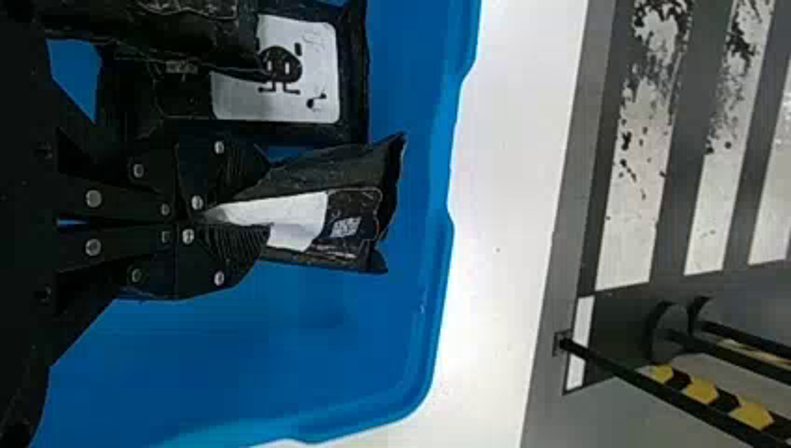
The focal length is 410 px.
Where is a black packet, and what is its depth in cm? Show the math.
Pixel: (291, 103)
Opposite edges: (101, 73), (366, 73)
Size in pixels = 366 - 101 = 265 px
True size ~ 12.9 cm
Distance from the camera = focal length * true size / size in pixels = 410 * 12.9 / 265 = 20.0 cm
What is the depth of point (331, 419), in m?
0.21
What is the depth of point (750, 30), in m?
1.98
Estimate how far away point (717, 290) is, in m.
2.29
